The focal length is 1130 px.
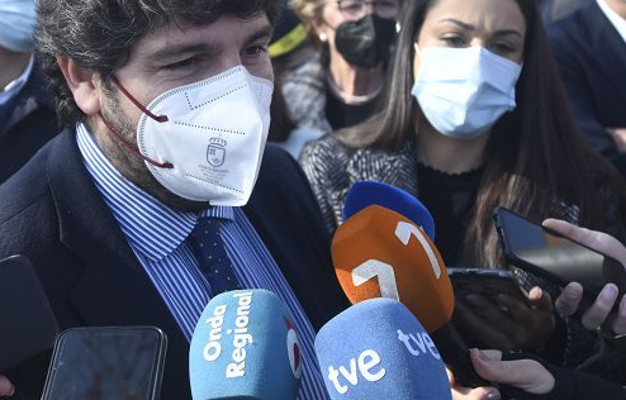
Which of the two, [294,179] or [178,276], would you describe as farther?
[294,179]

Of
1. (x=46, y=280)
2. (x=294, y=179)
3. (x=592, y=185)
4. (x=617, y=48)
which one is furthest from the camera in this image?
(x=617, y=48)

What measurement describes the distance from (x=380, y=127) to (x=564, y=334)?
1.00 metres

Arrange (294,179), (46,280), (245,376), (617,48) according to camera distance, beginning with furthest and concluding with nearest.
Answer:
(617,48)
(294,179)
(46,280)
(245,376)

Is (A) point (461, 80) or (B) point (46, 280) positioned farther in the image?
(A) point (461, 80)

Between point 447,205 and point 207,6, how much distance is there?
1.24 metres

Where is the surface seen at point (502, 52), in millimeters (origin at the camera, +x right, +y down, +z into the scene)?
(515, -401, 3054)

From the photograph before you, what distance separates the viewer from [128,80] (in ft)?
6.38

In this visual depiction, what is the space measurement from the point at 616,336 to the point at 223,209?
79 centimetres

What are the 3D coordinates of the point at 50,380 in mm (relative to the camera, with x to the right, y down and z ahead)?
(-330, 227, 1441)

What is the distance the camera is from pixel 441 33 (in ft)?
10.1

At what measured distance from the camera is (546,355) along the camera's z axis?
227cm

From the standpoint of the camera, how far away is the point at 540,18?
3.14 metres

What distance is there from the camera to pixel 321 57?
14.2ft

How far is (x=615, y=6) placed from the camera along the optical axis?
13.7 ft

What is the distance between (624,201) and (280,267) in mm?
1343

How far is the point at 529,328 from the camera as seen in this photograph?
2063mm

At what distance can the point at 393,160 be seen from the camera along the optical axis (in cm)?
300

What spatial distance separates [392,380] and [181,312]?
1.69 ft

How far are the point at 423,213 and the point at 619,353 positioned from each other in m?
0.51

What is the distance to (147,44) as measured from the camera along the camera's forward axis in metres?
1.91

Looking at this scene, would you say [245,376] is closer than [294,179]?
Yes

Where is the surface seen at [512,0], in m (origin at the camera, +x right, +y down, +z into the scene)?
(0.55, -0.55, 3.08)
